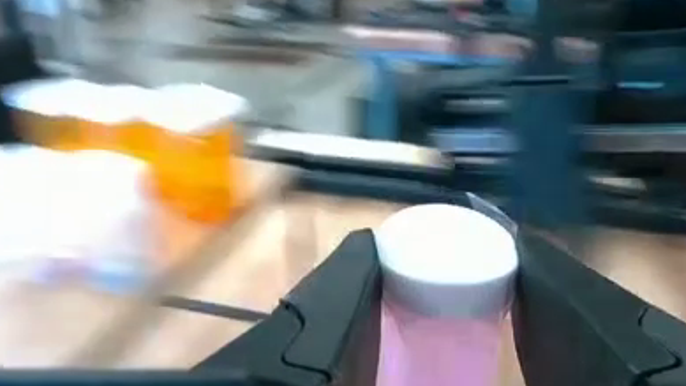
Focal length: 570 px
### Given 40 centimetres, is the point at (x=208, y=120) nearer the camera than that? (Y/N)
Y

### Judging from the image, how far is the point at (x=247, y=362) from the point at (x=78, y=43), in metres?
4.540

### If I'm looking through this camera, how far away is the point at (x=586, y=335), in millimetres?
69

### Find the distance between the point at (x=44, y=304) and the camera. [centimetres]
28.1

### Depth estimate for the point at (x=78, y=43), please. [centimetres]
408.9

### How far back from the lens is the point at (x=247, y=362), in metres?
0.062

